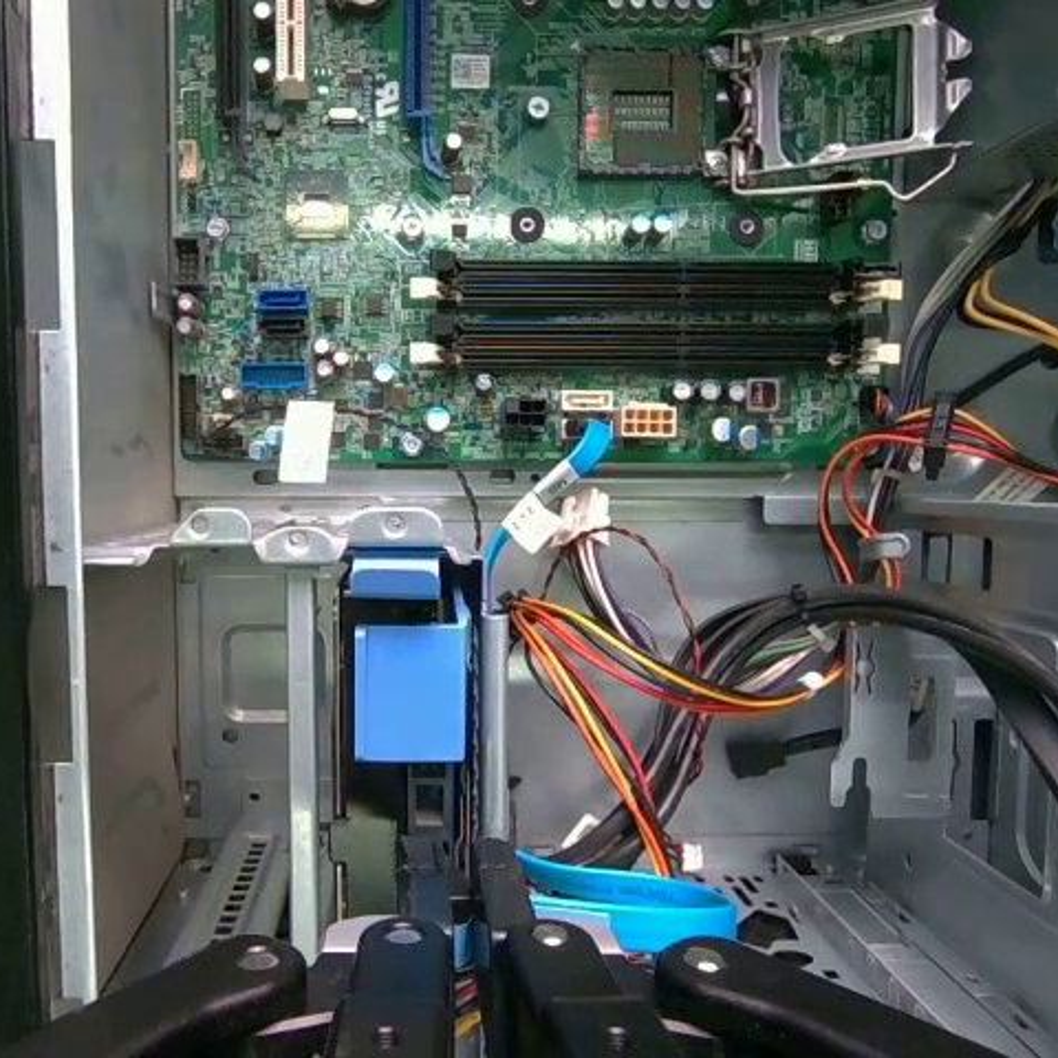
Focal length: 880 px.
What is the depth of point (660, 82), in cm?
28.9
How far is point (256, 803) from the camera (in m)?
0.321
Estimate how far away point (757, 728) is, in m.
0.321
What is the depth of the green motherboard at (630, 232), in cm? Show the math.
True size ~ 24.0 cm
Edge pixels: (175, 232), (887, 232)
Size in pixels = 887 - 175 = 712 px
Distance from the camera = focal length * true size / size in pixels = 880 * 24.0 / 712 = 29.7 cm
